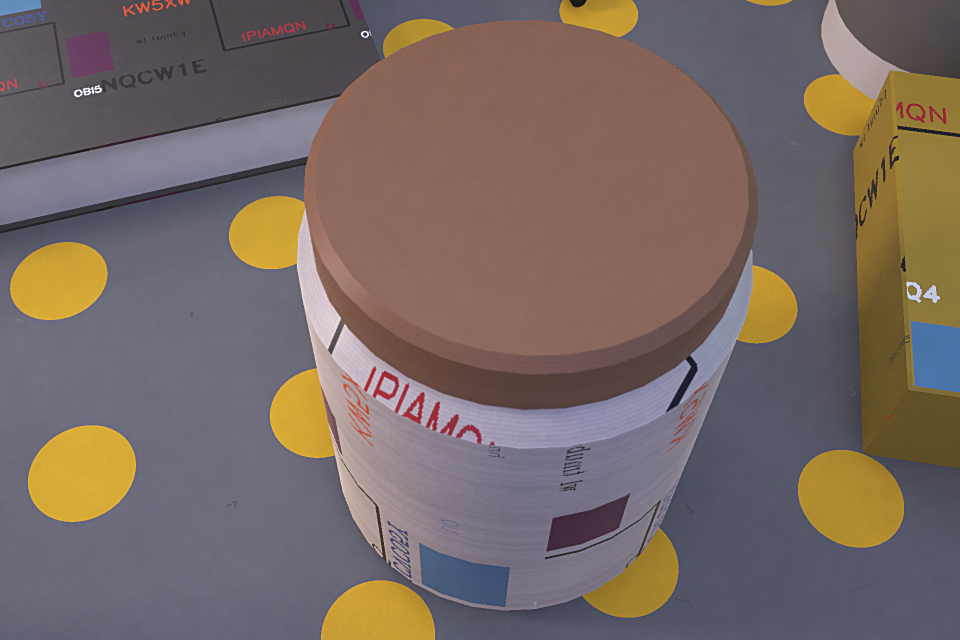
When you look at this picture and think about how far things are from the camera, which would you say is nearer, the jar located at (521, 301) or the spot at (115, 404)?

jar located at (521, 301)

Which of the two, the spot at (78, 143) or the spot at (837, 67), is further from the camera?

spot at (837, 67)

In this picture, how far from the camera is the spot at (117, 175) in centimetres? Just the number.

30.2

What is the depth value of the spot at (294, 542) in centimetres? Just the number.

25.7

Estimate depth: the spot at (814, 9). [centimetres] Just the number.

35.8

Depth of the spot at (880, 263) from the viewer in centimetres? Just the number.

28.0

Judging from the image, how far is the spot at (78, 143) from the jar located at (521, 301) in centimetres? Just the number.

17.1

